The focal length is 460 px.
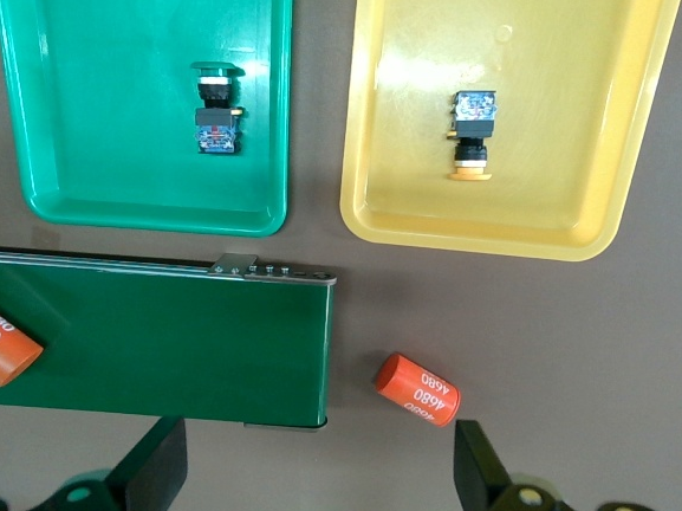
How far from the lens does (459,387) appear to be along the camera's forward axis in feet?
1.669

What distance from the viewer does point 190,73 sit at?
16.91 inches

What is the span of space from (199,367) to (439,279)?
25.4 centimetres

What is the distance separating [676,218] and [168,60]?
1.691 ft

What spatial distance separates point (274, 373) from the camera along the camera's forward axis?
43.9 centimetres

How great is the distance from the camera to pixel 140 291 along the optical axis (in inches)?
16.53

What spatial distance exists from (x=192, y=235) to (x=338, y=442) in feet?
0.955

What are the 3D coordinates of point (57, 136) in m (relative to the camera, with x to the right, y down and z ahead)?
(-0.275, -0.115, 0.451)

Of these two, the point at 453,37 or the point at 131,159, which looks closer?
the point at 453,37

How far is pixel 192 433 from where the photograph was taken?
0.540 meters

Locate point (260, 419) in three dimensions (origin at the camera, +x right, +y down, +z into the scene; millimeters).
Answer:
(-79, 163, 452)

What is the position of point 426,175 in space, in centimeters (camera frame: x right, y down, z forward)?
(8.3, -7.8, 44.6)

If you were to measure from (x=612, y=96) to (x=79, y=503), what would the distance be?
48.1 cm

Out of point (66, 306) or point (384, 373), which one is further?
point (384, 373)

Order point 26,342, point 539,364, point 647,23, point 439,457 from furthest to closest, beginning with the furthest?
point 439,457 > point 539,364 > point 26,342 > point 647,23

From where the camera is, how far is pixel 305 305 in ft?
1.377

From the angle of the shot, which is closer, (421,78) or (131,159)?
(421,78)

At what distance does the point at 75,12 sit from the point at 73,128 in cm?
10.2

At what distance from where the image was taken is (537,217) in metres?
0.452

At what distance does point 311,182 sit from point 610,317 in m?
0.347

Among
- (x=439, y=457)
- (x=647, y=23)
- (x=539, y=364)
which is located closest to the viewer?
(x=647, y=23)

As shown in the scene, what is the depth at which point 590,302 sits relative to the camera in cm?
47.3

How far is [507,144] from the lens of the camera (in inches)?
17.06
